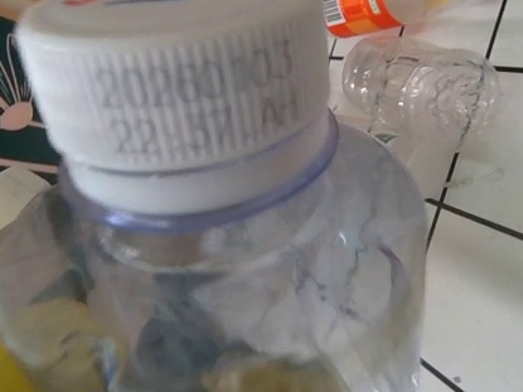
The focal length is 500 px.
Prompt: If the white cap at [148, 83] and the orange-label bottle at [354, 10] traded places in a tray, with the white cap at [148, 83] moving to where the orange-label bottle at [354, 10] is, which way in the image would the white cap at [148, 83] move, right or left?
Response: Right

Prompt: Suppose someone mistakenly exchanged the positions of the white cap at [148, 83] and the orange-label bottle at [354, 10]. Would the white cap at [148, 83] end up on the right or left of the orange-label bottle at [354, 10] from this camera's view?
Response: Right

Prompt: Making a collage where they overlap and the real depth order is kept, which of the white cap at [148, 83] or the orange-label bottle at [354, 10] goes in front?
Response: The white cap

